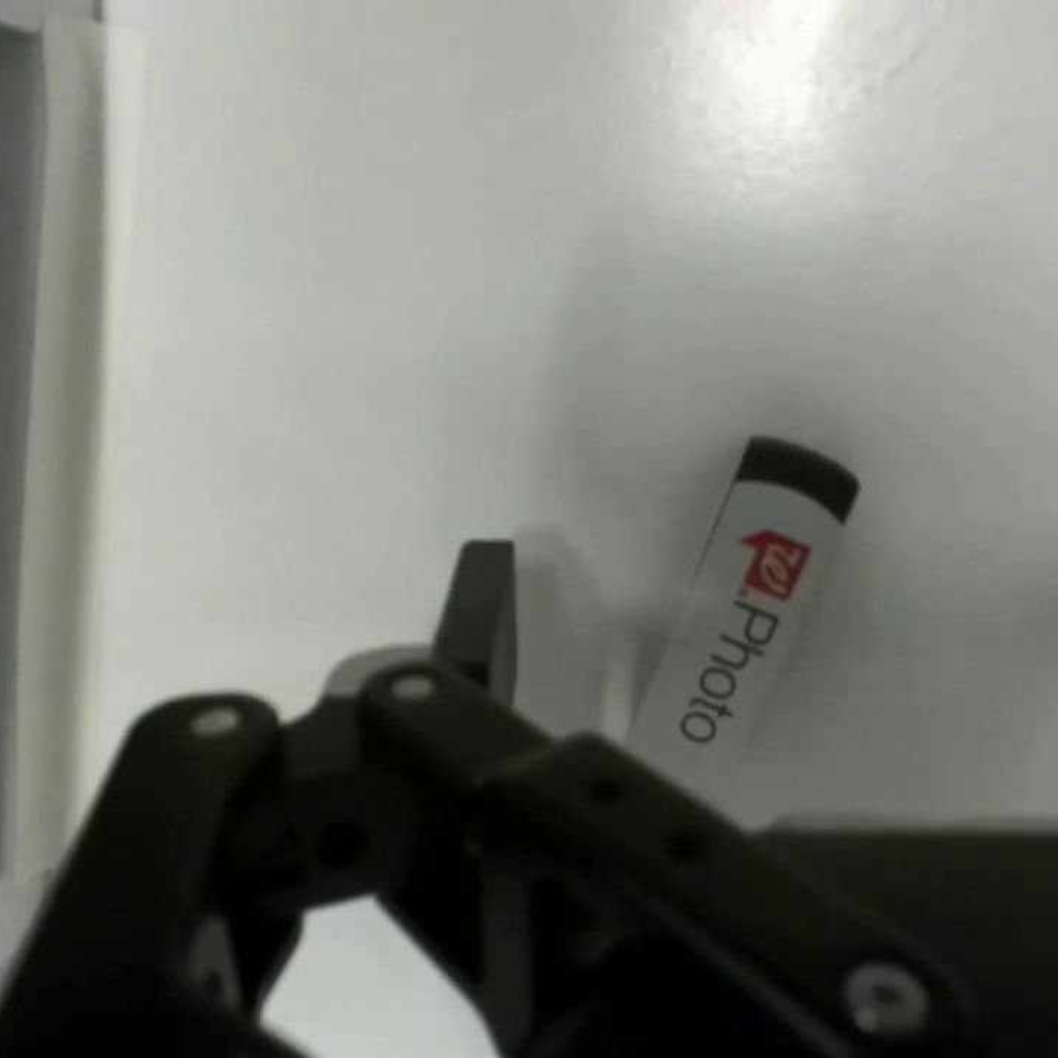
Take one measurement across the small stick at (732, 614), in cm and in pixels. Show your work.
Physical span ~ 1.8 cm
Edges: (687, 595), (797, 641)
Span in pixels = sqrt((797 - 687)**2 + (641 - 595)**2) = 119 px
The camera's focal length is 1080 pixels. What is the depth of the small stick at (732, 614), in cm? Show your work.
Distance from the camera = focal length * physical span / span in pixels = 1080 * 1.8 / 119 = 16.3 cm
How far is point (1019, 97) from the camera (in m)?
0.157
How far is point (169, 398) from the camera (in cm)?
19.3
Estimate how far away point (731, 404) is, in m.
0.173
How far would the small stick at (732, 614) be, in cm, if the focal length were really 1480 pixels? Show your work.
Distance from the camera = focal length * physical span / span in pixels = 1480 * 1.8 / 119 = 22.4 cm
